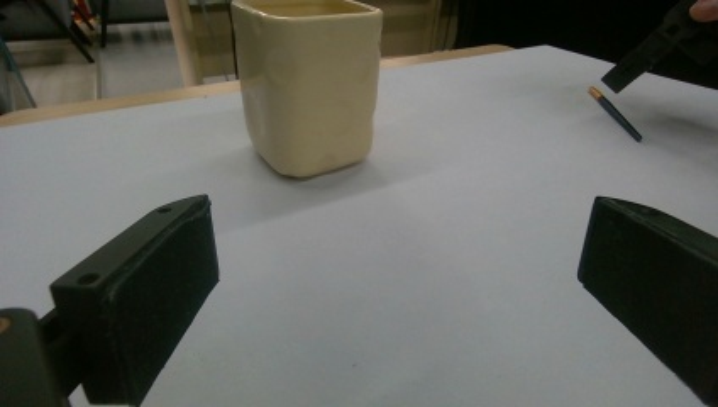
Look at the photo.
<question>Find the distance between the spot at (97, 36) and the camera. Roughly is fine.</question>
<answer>324 cm.</answer>
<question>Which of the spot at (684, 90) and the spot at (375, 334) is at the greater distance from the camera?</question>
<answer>The spot at (684, 90).</answer>
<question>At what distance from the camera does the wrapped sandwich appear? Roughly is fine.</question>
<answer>This image doesn't seem to have a wrapped sandwich in it.</answer>
